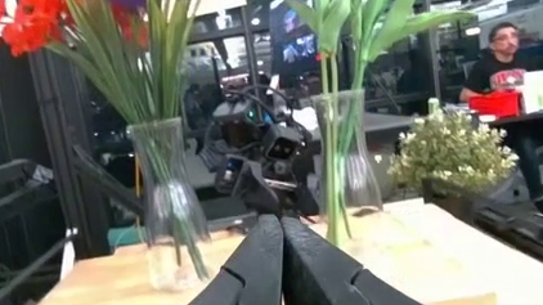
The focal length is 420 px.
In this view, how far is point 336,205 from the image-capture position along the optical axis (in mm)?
367

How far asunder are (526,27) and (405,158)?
3.76 meters

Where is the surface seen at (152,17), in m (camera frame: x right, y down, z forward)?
(-0.088, -0.099, 0.301)

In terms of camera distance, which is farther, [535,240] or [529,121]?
[529,121]

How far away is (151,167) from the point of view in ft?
1.11

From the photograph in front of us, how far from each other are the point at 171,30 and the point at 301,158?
38.6 centimetres

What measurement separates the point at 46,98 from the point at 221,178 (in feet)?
1.23

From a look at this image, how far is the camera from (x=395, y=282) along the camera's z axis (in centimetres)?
30.6

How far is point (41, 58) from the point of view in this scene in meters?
0.71

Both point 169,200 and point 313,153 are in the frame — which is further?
point 313,153

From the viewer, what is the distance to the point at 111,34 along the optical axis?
11.95 inches

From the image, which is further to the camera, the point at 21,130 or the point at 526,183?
the point at 526,183

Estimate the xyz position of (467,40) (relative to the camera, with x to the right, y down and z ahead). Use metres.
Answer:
(1.653, -0.947, 3.631)

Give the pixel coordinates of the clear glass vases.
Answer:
(170, 206)

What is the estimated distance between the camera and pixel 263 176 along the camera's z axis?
637 millimetres

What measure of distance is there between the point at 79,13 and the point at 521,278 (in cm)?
35.4

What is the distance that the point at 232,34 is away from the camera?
3548 mm

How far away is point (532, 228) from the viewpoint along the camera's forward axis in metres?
0.68
